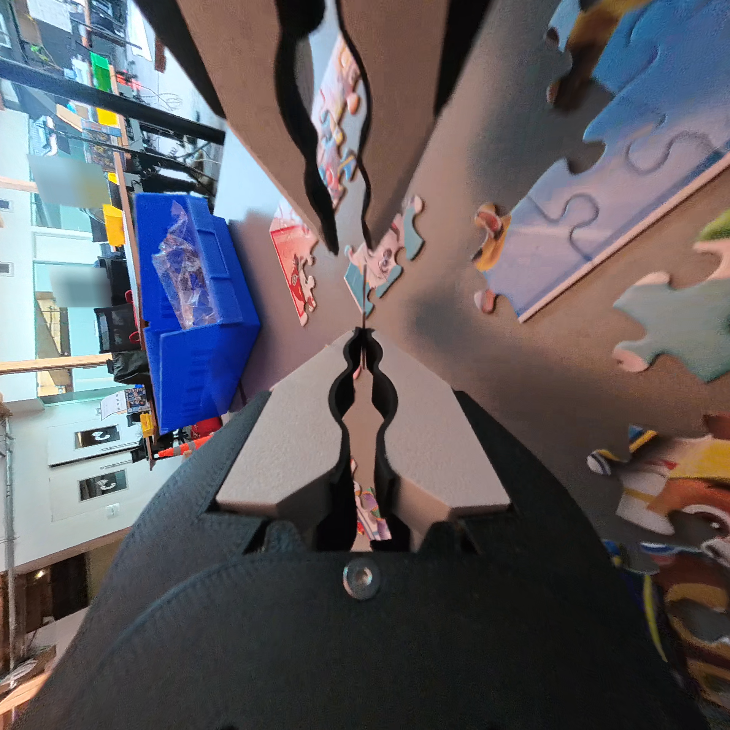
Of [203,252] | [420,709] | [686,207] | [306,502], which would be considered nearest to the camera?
[420,709]

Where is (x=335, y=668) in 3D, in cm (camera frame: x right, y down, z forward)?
(-0.4, 4.0, 4.0)

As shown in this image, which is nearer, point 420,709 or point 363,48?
point 420,709

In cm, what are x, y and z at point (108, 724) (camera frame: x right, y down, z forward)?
(-3.0, 4.3, 3.6)

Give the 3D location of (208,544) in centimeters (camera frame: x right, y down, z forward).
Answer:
(-2.9, 3.4, 5.7)

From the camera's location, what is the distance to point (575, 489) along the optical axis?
118 mm

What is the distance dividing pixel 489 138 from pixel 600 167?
4.8cm

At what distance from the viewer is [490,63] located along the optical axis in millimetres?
126

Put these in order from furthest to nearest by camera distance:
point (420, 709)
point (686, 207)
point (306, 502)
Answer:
point (686, 207) → point (306, 502) → point (420, 709)

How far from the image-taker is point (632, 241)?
0.322 feet

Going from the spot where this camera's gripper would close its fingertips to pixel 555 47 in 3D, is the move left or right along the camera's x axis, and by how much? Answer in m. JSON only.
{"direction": "right", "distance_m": 0.067}

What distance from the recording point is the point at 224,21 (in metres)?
0.08

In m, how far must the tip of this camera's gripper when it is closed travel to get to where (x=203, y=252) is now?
0.30

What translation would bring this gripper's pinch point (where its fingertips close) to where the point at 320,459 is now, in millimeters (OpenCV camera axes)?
(-11, 38, -78)

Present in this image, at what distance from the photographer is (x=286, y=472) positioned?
70 mm

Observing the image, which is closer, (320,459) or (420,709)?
(420,709)

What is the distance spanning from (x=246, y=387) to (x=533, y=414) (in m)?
0.39

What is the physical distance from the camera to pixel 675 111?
0.286 ft

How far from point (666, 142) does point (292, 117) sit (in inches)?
4.38

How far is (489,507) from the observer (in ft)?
0.21

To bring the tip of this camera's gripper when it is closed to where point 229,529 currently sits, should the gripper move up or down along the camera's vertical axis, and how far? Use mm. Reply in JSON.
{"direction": "down", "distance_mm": 47}

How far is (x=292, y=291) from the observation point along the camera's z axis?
289 mm

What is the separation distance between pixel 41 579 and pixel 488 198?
8024 millimetres

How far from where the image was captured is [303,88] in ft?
0.37

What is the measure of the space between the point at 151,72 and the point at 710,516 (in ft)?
20.07

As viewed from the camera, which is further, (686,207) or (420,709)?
(686,207)

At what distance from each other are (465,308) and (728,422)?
0.09 metres
